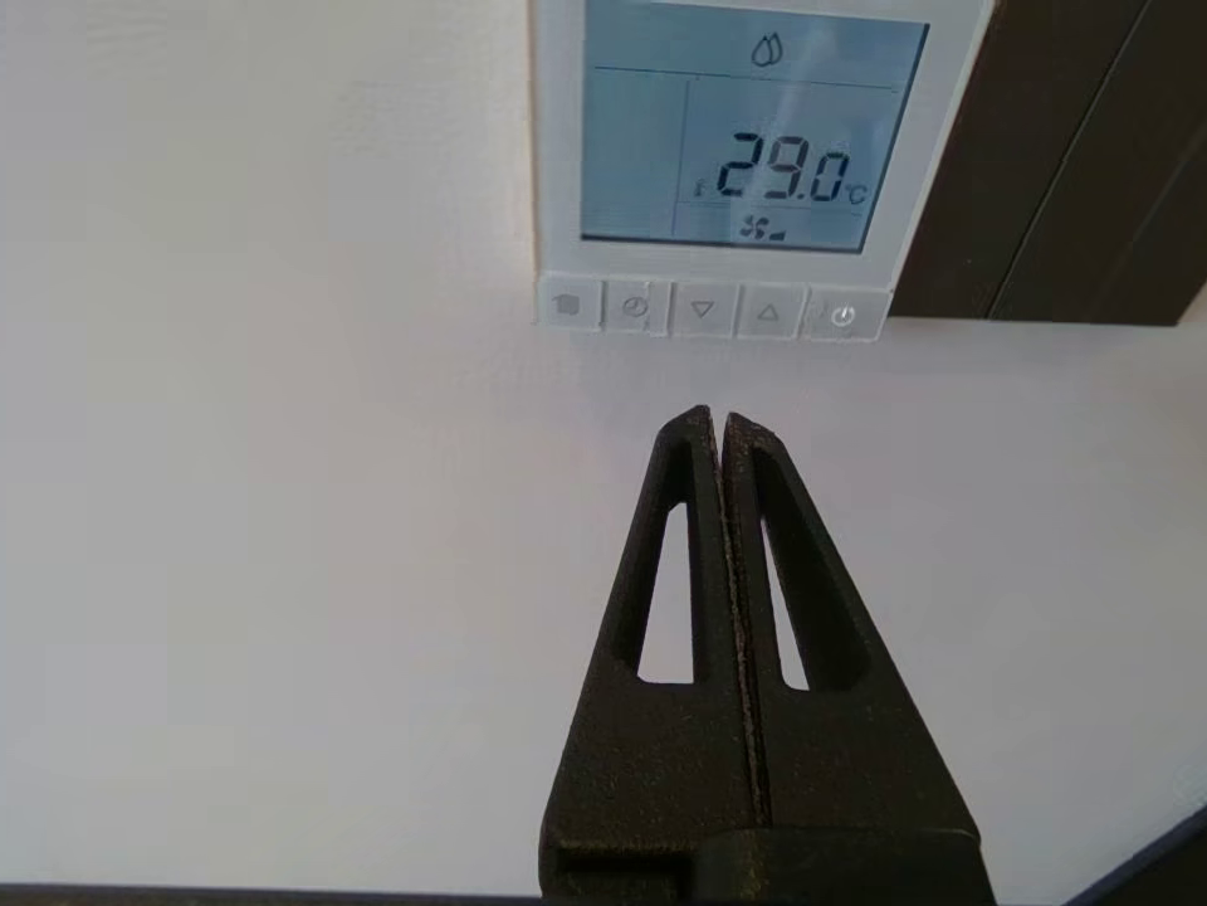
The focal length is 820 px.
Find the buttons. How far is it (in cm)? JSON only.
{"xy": [703, 307], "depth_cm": 19.3}
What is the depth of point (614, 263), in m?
0.183
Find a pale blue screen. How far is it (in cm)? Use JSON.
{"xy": [746, 140], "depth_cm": 16.4}
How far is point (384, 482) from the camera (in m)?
0.244
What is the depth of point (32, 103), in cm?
15.6
